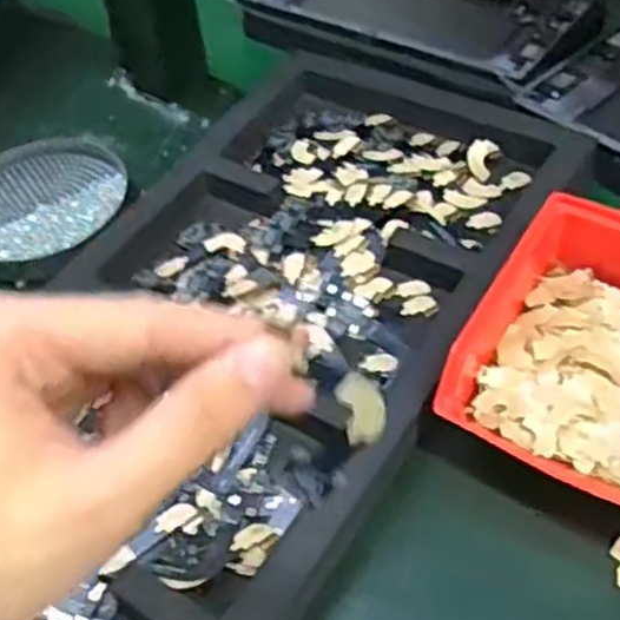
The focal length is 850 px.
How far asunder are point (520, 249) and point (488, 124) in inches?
6.70

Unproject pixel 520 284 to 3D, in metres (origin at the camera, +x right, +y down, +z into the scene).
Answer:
(0.106, -0.013, 0.430)

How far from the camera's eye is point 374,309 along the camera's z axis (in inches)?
18.30

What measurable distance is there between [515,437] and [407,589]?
8.5cm

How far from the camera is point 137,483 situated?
227 millimetres

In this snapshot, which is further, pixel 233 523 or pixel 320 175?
pixel 320 175

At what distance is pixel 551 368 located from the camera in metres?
0.409

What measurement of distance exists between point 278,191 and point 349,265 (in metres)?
0.075

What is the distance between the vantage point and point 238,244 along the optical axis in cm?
50.1

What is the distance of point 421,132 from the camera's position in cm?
55.3

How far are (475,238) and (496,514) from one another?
6.52 inches

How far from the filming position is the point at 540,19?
2.070ft

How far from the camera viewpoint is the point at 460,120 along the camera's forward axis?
560mm

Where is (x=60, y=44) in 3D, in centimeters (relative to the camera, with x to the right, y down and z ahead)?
(-21.7, -23.1, 75.0)

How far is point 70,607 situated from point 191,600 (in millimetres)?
54

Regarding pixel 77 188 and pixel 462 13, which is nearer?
pixel 77 188

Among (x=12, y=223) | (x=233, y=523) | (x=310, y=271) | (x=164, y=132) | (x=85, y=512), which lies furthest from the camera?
(x=164, y=132)

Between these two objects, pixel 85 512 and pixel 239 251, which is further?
pixel 239 251

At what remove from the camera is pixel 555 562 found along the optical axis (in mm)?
379

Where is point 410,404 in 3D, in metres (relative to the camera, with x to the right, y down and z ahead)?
(0.047, 0.044, 0.398)

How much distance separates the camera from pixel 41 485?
8.80 inches

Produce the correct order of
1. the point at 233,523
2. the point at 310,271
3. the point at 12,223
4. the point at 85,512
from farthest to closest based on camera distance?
the point at 12,223
the point at 310,271
the point at 233,523
the point at 85,512

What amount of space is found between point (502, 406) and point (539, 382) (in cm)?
2.1
